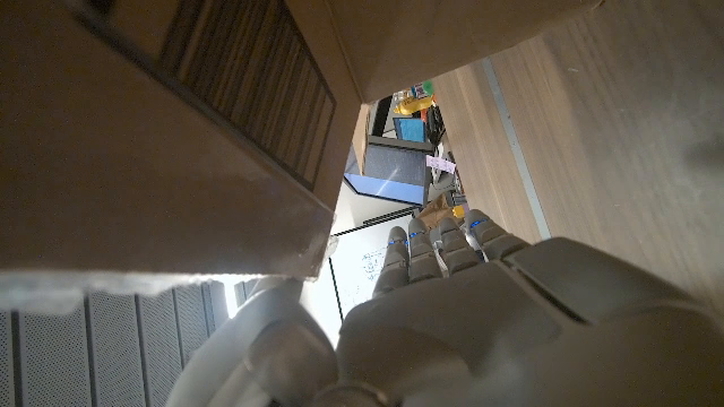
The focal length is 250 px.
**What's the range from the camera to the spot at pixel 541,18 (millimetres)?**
131 millimetres.

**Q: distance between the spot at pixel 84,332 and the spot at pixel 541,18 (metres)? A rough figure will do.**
Somewhere around 1.68 metres.

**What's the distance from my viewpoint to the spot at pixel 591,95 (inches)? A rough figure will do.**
Looks like 6 inches.

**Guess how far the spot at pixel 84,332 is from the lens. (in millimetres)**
That's 1068 millimetres.

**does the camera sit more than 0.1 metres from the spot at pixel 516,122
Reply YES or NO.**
YES.

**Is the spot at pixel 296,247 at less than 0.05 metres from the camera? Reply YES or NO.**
NO.

